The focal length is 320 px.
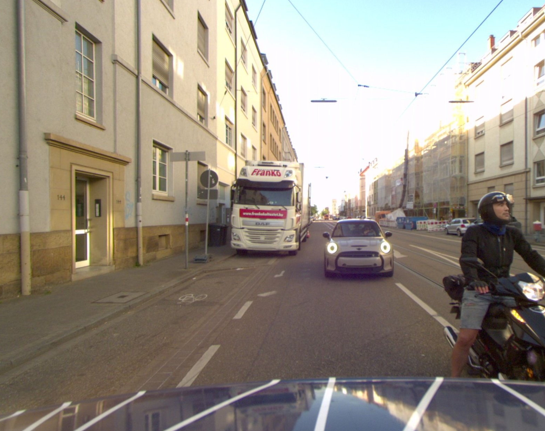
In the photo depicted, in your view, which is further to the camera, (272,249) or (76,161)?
(272,249)

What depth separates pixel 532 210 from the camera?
18.7 meters

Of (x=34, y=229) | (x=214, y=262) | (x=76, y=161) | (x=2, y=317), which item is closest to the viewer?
(x=2, y=317)

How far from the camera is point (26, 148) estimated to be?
6741 mm

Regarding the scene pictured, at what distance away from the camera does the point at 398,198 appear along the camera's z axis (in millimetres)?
47931

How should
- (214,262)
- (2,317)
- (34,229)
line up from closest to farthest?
(2,317)
(34,229)
(214,262)

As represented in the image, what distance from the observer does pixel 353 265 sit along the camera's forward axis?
6.96 m

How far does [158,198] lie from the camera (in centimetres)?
1174

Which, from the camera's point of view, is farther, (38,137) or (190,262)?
(190,262)

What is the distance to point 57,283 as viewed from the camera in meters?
7.30

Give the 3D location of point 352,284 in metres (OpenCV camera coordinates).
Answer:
(1.98, 1.66, 7.36)

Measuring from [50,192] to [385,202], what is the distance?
56872 mm

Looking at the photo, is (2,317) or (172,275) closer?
(2,317)

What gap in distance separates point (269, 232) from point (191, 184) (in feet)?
14.2

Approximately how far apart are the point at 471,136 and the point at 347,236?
26.0 m

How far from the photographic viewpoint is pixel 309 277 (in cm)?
855

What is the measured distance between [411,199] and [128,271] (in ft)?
128

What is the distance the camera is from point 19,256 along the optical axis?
638cm

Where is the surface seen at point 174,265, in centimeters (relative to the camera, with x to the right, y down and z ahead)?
(-292, 159, 1082)

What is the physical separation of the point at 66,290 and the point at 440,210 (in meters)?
36.9

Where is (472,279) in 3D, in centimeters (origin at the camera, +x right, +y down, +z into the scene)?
(157, 50, 222)

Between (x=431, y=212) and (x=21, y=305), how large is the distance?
40.4 metres

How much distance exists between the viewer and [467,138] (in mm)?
27851
